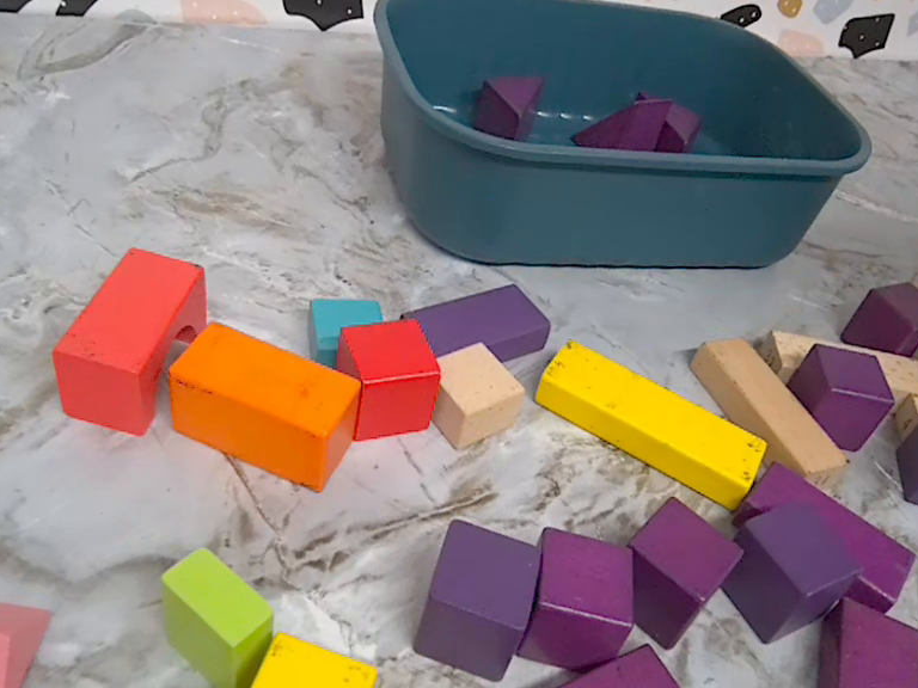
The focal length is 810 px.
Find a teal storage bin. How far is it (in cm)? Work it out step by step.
Position in the image: (524, 203)
Opposite edges: (382, 115), (863, 164)
Apparent span = √((863 − 382)² + (164 − 115)²) = 483 px
True span ≈ 22.7 cm
Distance = focal length × true span ÷ apparent span = 810 × 22.7 ÷ 483 = 38.1 cm
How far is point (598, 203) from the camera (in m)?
0.370
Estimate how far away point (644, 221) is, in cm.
38.5
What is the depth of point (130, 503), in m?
0.256
